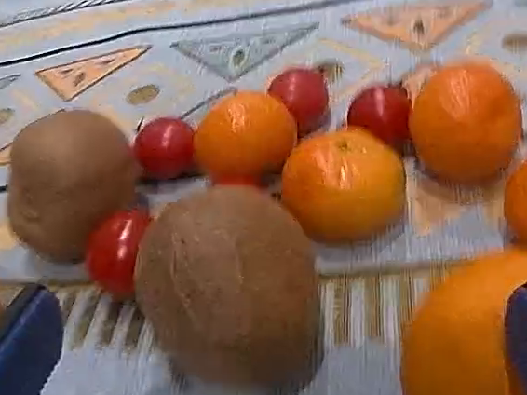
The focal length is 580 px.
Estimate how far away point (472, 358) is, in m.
0.12
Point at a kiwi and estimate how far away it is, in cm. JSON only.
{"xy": [230, 285], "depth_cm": 15.0}
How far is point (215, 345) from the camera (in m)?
0.15
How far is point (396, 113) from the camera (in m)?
0.23
